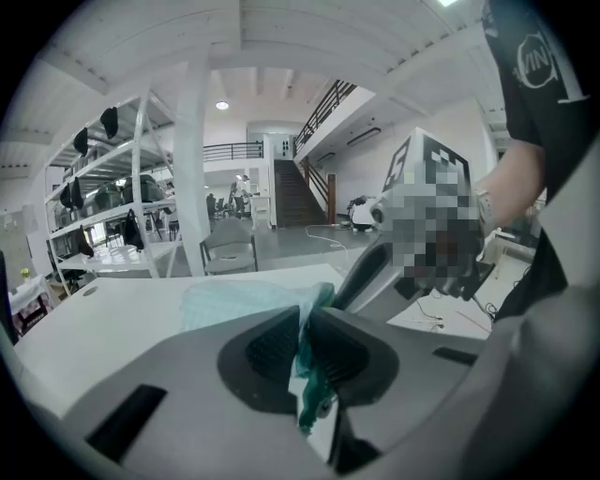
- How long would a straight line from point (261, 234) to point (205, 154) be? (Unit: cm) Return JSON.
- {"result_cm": 508}
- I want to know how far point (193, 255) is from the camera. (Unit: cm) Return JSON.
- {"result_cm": 115}
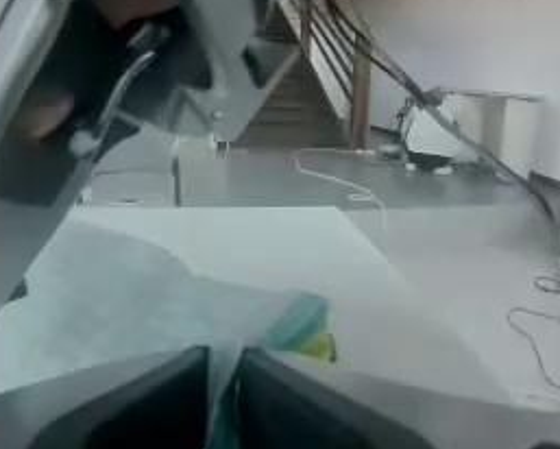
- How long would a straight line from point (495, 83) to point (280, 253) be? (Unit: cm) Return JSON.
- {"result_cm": 342}
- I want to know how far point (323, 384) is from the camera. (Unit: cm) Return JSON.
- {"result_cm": 7}
